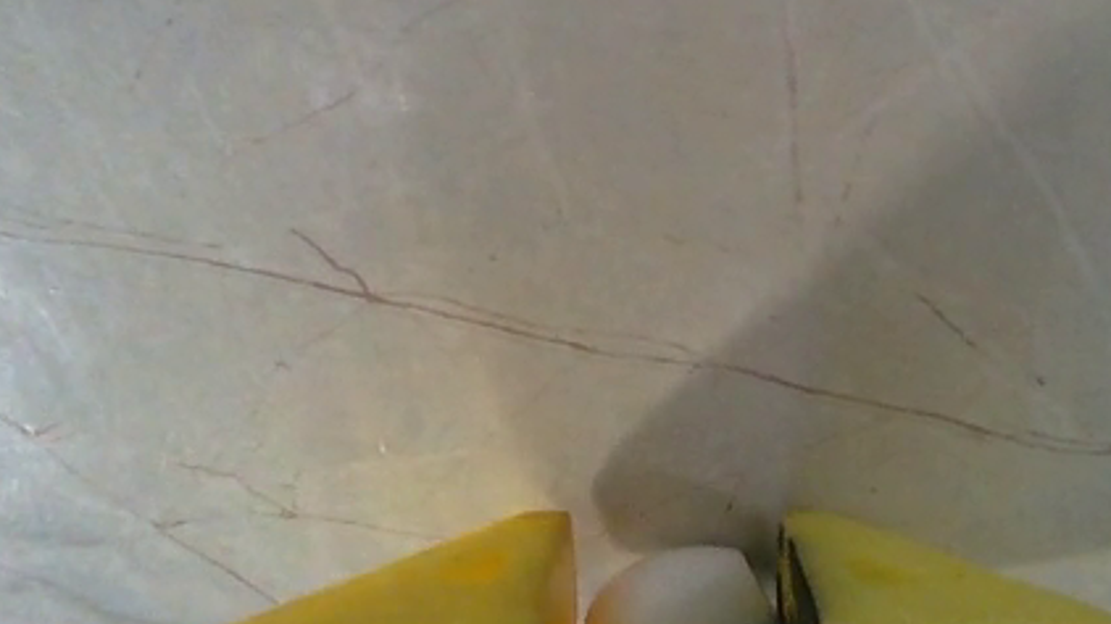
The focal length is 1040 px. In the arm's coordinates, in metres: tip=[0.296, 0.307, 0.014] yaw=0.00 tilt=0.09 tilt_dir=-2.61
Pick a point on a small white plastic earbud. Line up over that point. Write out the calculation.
Small white plastic earbud: pixel (680, 622)
Where the gripper would land: (675, 567)
Offset right in the picture ~ 0.001 m
Offset up in the picture ~ 0.001 m
Picture right, in the arm's axes = (cos(yaw), sin(yaw)) = (cos(0.00), sin(0.00)) = (1.000, 0.000)
Picture up, in the arm's axes = (-sin(yaw), cos(yaw)) = (0.000, 1.000)
Move = offset right * picture right + offset up * picture up = 0.001 * (1.000, 0.000) + 0.001 * (0.000, 1.000) = (0.001, 0.001) m
Target = tip + move = (0.296, 0.307) + (0.001, 0.001) = (0.297, 0.308) m
Length of the move = sqrt(0.001**2 + 0.001**2) = 0.001 m
Already lined up (within 0.02 m)? 0.001 < 0.02, so yes
